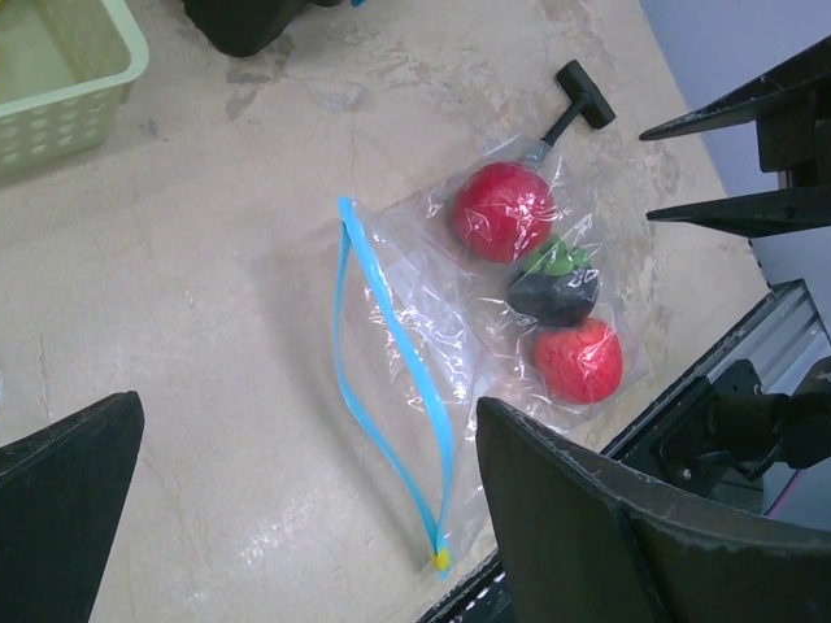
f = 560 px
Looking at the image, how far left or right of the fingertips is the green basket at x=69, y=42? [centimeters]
14.6cm left

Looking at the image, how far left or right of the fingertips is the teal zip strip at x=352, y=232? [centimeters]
1.7cm right

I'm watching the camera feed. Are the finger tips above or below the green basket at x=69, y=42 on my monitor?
Below

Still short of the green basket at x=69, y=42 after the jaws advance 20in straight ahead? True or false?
False

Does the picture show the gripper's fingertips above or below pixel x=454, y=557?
Above

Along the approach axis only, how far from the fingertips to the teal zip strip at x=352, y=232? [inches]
6.6in

